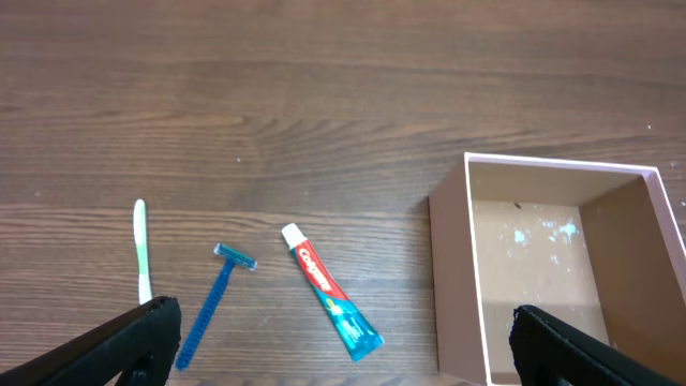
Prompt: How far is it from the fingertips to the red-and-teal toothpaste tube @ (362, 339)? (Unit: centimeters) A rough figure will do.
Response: 25 cm.

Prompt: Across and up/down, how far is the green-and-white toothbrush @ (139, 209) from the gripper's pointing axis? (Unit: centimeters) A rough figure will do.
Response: Left 21 cm, down 10 cm.

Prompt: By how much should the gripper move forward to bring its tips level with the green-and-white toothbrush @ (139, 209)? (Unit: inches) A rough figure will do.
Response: 10 in.

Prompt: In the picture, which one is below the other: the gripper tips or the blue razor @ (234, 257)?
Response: The gripper tips.

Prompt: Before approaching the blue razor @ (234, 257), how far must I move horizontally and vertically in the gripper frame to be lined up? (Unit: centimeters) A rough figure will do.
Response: Left 11 cm, down 13 cm.

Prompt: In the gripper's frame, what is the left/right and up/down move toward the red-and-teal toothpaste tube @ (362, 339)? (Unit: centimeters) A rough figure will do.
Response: Right 2 cm, down 19 cm.

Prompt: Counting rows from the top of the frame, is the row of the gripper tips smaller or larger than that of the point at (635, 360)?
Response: Smaller.

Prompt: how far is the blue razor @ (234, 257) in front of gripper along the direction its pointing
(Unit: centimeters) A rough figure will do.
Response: 20 cm.

